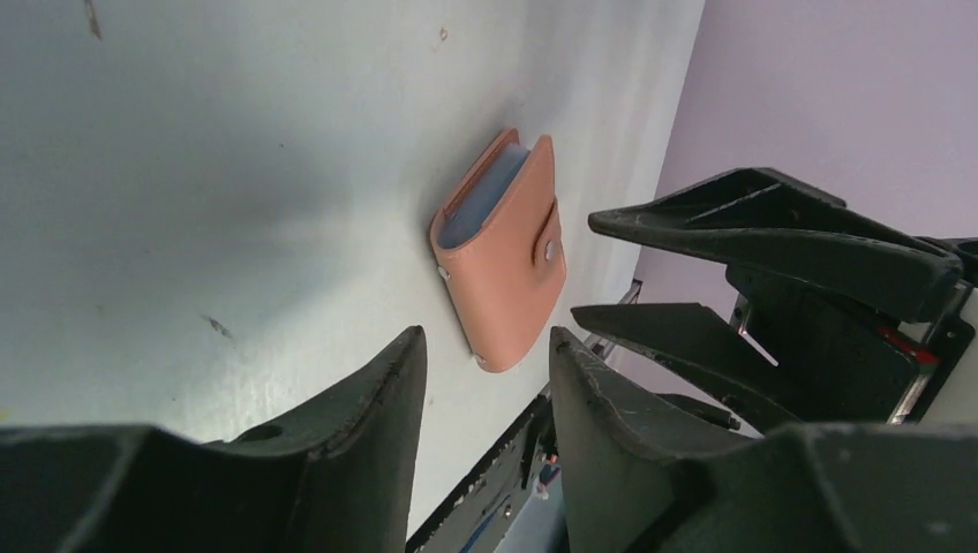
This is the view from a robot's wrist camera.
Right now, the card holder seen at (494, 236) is 5.6cm from the gripper tips.
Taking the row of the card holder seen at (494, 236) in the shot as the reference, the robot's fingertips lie below it.
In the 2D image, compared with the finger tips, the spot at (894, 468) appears lower.
